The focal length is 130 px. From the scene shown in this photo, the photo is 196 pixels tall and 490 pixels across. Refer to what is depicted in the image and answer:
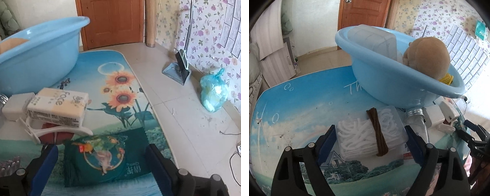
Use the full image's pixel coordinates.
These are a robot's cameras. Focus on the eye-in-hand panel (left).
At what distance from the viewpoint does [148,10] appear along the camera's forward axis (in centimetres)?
143.4

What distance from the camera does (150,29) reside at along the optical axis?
158.7 centimetres

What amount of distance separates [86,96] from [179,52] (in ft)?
4.220

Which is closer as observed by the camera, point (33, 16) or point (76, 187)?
point (76, 187)

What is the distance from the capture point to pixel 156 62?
55.36 inches

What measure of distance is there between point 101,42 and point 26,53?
5.530 ft

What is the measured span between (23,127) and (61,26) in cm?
25.4

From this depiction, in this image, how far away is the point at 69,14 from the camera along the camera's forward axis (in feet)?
4.069

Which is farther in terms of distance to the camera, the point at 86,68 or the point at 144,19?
the point at 144,19

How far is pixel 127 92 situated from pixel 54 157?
5.20 inches

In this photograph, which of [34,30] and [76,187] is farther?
[34,30]

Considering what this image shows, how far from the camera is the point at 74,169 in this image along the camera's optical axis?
4.03 inches

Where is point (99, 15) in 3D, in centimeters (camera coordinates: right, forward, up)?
(-22.1, 139.0, 103.8)

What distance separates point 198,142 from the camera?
2.320ft

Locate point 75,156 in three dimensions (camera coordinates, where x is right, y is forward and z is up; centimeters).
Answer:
(-4.1, 11.0, -5.6)

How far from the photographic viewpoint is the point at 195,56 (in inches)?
45.09

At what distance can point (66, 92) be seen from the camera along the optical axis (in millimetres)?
149
